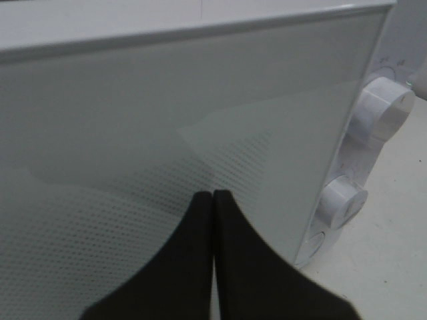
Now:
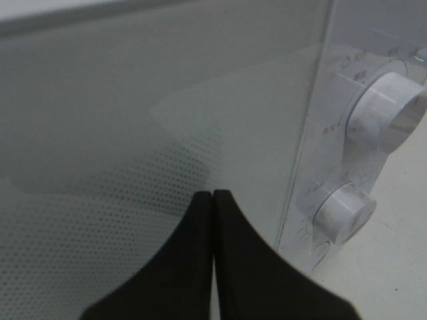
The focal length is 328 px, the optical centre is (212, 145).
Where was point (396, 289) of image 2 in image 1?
[385, 282]
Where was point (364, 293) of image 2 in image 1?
[355, 284]
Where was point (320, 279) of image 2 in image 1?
[315, 270]
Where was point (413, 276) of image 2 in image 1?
[401, 271]
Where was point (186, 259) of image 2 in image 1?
on the gripper
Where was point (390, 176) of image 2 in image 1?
[382, 182]
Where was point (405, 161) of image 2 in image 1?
[395, 169]
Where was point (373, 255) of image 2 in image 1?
[364, 251]
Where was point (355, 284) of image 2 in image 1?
[347, 276]
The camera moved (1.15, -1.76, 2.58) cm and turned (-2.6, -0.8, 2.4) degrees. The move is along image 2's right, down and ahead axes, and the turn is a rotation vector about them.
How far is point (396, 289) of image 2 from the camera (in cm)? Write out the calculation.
Match in image 1: (385, 282)
Lens distortion: small
Corrected for the turn = (385, 282) rotated by (2.6, 0.8, -2.4) degrees = (393, 258)
Disparity in y = 258 - 289 = -31 px
Pixels from centre = 258 - 145 = 113 px
Depth = (focal length · move down - pixels from centre · move ahead) / disparity = (328 · (-1.76) - 113 · 2.58) / (-31) = (-577.28 - 291.54) / (-31) = -868.82 / (-31) = 28.0 cm
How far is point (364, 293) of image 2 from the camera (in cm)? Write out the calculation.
Match in image 1: (355, 284)
Lens distortion: small
Corrected for the turn = (355, 284) rotated by (2.6, 0.8, -2.4) degrees = (363, 261)
Disparity in y = 261 - 293 = -32 px
Pixels from centre = 261 - 145 = 116 px
Depth = (focal length · move down - pixels from centre · move ahead) / disparity = (328 · (-1.76) - 116 · 2.58) / (-32) = (-577.28 - 299.28) / (-32) = -876.56 / (-32) = 27.4 cm
